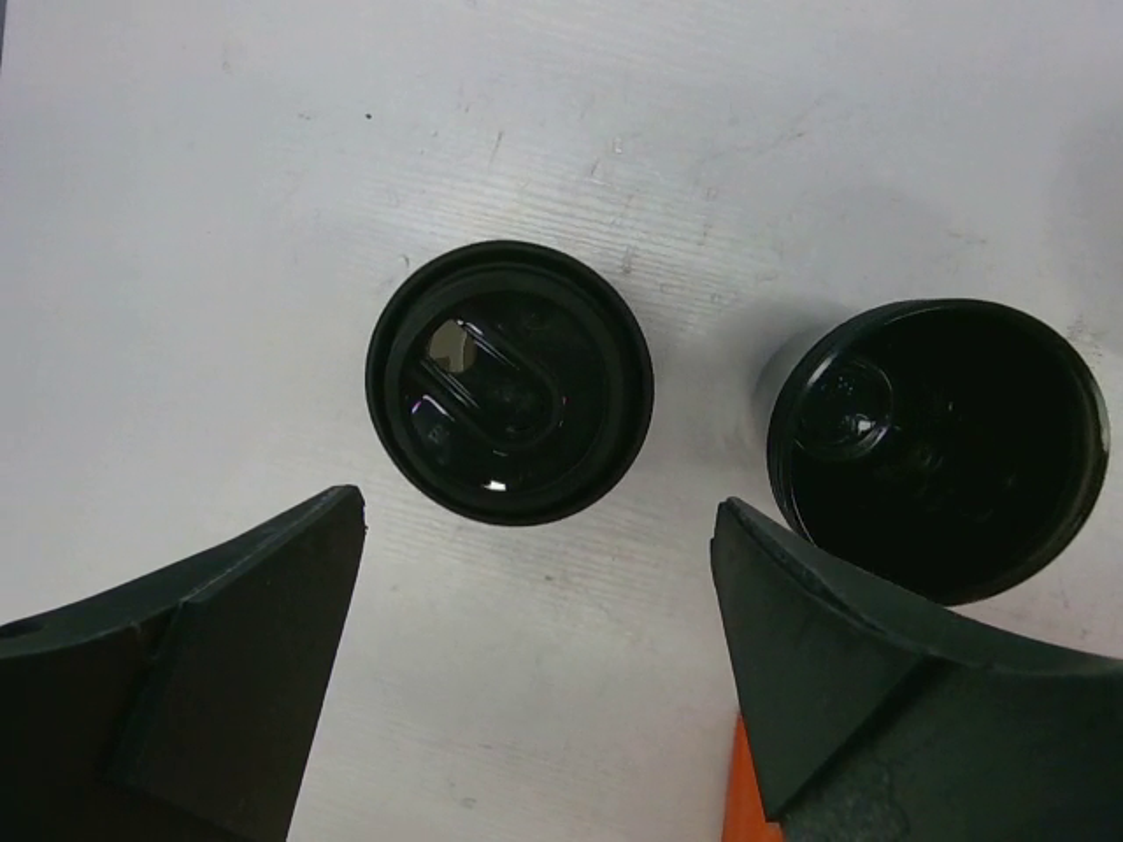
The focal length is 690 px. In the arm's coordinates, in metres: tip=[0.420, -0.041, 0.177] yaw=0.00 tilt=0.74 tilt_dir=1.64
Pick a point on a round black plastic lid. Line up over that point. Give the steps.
Round black plastic lid: at (513, 381)
Where the gripper would land: (555, 457)
Gap right in the image ≈ -0.012 m
Gap up in the image ≈ 0.023 m
Image right, in the arm's axes = (cos(yaw), sin(yaw)) = (cos(0.00), sin(0.00)) = (1.000, 0.000)
Image up, in the arm's axes = (-sin(yaw), cos(yaw)) = (0.000, 1.000)
Move = gap right × image right + gap up × image up = -0.012 × (1.000, 0.000) + 0.023 × (0.000, 1.000) = (-0.012, 0.023) m
New position = tip + move = (0.420, -0.041) + (-0.012, 0.023) = (0.408, -0.018) m
Distance to move = √((-0.012)² + 0.023²) = 0.026 m
Lined up before the move (within 0.02 m)? 0.026 ≥ 0.02, so no
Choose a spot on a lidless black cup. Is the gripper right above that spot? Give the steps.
Lidless black cup: at (937, 428)
Where the gripper would land: (555, 457)
Gap right in the image ≈ 0.139 m
Gap up in the image ≈ 0.003 m
Image right, in the arm's axes = (cos(yaw), sin(yaw)) = (cos(0.00), sin(0.00)) = (1.000, 0.000)
Image up, in the arm's axes = (-sin(yaw), cos(yaw)) = (0.000, 1.000)
Move = gap right × image right + gap up × image up = 0.139 × (1.000, 0.000) + 0.003 × (0.000, 1.000) = (0.139, 0.003) m
New position = tip + move = (0.420, -0.041) + (0.139, 0.003) = (0.559, -0.038) m
Distance to move = √(0.139² + 0.003²) = 0.139 m
Lined up (within 0.02 m)? 0.139 ≥ 0.02, so no
